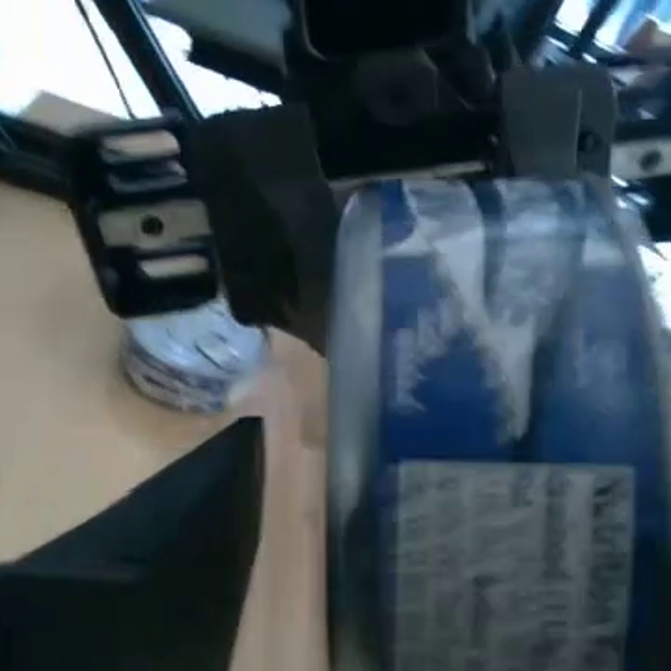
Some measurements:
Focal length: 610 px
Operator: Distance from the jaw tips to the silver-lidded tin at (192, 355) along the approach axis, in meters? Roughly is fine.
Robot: 0.21
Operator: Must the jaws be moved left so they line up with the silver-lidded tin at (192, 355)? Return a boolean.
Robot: True
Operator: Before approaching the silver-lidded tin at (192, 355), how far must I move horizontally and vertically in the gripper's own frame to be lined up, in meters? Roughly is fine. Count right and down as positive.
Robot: -0.09, 0.07
